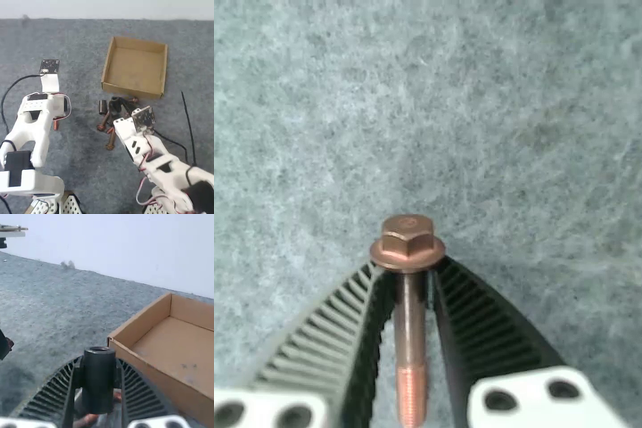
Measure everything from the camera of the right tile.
What is the Euclidean distance between the point at (558, 68) and the copper bolt at (411, 348), in inches? Return JSON. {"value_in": 4.2}
In terms of distance to the camera, which is greater: the point at (219, 152) or the copper bolt at (411, 348)? Return JSON. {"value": "point at (219, 152)"}
Depth reading at the point at (344, 77), in inches? Return JSON. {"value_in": 6.0}
Distance of the point at (344, 77) relative to the point at (384, 66), in inches? Return JSON. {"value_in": 0.6}
Let me know the depth of the point at (384, 66). Use inches. Return JSON. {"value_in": 5.9}
Does the point at (593, 59) lie beyond 4 in of the camera? Return JSON. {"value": true}
please estimate depth for the point at (558, 68)
Use inches. Return JSON. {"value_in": 5.6}
